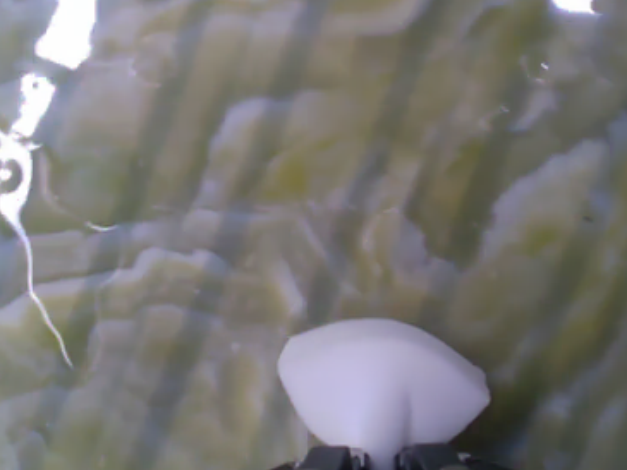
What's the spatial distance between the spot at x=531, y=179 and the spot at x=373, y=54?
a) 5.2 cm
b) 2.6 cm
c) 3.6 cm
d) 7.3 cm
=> d) 7.3 cm
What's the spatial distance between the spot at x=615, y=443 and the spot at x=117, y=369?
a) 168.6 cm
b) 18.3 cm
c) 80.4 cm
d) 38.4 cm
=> b) 18.3 cm
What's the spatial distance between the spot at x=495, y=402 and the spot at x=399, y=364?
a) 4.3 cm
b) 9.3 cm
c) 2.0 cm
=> b) 9.3 cm
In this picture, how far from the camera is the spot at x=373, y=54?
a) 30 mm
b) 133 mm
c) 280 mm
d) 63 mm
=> c) 280 mm
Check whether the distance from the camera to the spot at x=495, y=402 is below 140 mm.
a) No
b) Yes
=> a) No
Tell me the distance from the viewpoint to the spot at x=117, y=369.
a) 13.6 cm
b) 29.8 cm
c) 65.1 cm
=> b) 29.8 cm
